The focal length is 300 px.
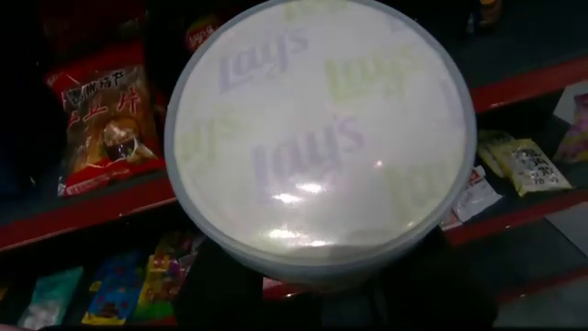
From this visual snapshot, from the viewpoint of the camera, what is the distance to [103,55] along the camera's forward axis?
0.543 meters

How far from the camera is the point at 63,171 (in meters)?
0.505

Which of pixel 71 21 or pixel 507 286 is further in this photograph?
pixel 507 286

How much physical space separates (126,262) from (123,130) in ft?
1.843

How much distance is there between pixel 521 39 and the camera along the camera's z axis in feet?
1.796

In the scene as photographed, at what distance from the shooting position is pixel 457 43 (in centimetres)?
59.5

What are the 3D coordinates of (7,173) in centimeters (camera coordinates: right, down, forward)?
(-50.4, 0.0, 52.1)

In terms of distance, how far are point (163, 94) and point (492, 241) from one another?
1.212 m

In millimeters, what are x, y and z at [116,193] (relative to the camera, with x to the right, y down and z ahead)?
(-280, 32, 466)

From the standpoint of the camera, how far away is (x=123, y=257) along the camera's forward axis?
887 mm

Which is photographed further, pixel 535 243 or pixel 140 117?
pixel 535 243

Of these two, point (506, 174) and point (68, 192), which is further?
point (506, 174)

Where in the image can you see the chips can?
(321,138)

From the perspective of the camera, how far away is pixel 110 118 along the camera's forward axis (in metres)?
0.488

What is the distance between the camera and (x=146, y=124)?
50.5 cm

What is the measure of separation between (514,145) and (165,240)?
1081 mm

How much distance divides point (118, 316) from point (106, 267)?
0.167 meters

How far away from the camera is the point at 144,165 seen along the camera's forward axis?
1.569 feet
